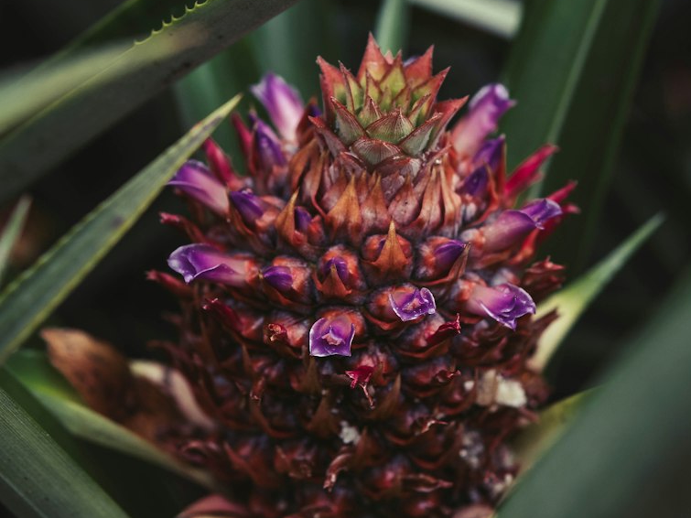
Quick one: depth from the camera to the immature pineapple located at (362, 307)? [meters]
0.304
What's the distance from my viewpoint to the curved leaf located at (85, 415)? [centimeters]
31.1
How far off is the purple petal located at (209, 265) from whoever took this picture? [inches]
11.9
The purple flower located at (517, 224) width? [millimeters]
7
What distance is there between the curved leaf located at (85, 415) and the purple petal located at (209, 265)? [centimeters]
4.3
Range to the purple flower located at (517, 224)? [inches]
12.4
